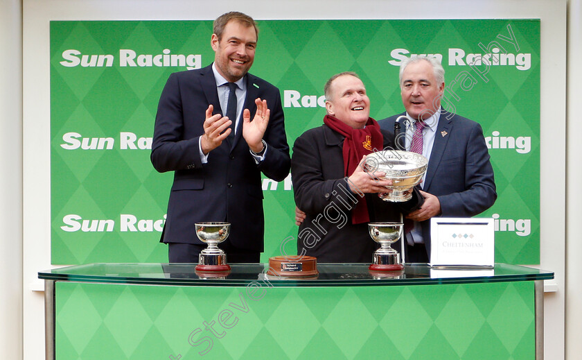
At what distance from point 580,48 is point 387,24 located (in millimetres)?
1319

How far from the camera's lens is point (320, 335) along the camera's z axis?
194 cm

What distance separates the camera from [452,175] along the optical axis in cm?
301

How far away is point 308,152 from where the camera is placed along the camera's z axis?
2.66 m

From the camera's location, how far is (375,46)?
3637mm

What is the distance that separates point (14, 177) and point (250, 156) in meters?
1.82

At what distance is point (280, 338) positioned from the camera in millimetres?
1944

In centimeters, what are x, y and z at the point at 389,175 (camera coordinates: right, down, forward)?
(42, -2, 218)

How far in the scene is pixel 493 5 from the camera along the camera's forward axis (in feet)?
11.9

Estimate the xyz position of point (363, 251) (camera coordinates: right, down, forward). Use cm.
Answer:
(36, 36, 259)

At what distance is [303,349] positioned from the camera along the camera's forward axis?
1946 mm

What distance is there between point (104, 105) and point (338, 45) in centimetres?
171

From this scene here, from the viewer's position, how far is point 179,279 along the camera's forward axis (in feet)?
6.06

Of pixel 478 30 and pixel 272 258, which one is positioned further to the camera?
pixel 478 30

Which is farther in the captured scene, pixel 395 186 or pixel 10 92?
pixel 10 92

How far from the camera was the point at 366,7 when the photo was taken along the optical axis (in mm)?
3656

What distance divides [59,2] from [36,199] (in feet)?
4.65

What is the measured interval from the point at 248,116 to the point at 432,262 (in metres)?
1.19

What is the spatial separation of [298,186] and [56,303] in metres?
1.20

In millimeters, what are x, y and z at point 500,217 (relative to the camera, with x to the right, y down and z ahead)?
(1457, 260, 3592)

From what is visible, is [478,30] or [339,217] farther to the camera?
[478,30]

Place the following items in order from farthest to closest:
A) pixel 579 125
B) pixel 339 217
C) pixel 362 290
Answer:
pixel 579 125 → pixel 339 217 → pixel 362 290

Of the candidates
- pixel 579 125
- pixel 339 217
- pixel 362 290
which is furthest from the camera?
pixel 579 125
